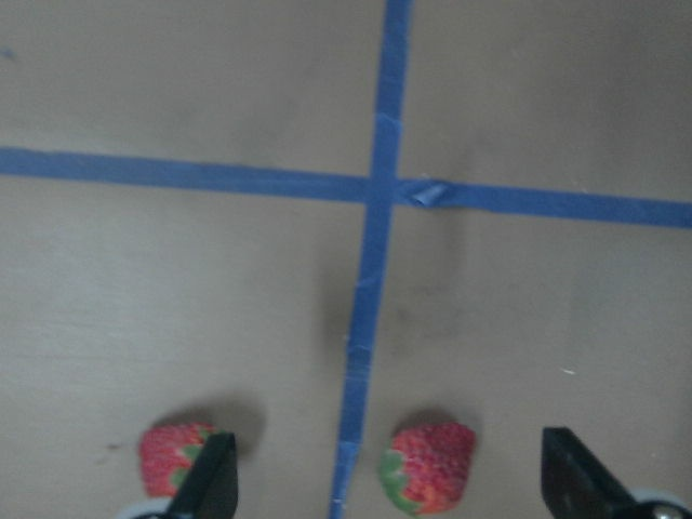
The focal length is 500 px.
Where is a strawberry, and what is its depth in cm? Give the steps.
Pixel: (426, 462)
Endpoints: (381, 458), (467, 476)
Span in the image = sqrt((467 - 381)**2 + (476 - 458)**2) = 88 px
Actual span ~ 3.2 cm
Distance = focal length * actual span / span in the image = 500 * 3.2 / 88 = 18.2 cm
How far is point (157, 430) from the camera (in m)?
0.19
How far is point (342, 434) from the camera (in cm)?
20.2
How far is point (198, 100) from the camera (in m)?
0.18
